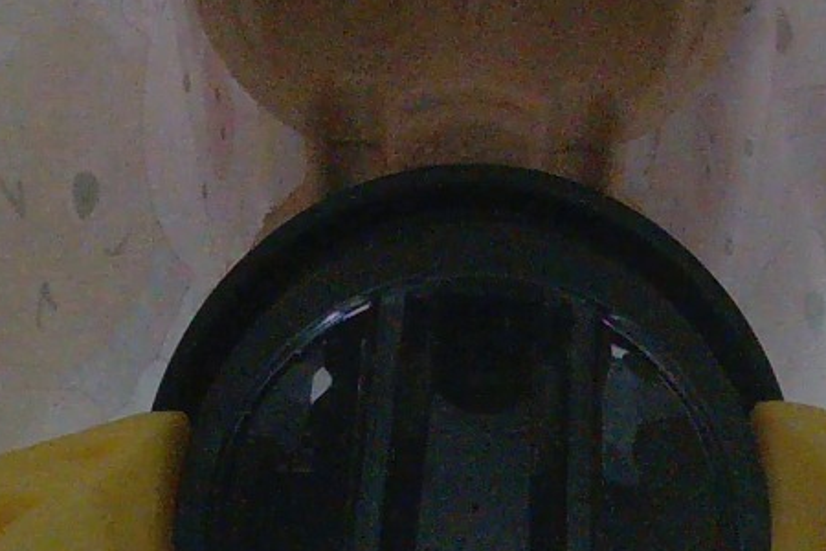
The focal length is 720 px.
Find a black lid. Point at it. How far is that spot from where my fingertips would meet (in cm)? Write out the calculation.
Where the fingertips would meet: at (471, 441), depth ≈ 9.3 cm
Black lid: at (467, 390), depth ≈ 8.5 cm
Forward = object depth − fingertip depth = 8.5 − 9.3 = -0.8 cm
Right of the fingertips ≈ -0.1 cm
Down from the fingertips ≈ -0.9 cm
Total distance = √(forward² + right² + down²) = √((-0.8)² + (-0.1)² + (-0.9)²) = 1.2 cm
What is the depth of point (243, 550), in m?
0.082
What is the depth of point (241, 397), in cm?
8.5
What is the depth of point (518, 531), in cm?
8.2
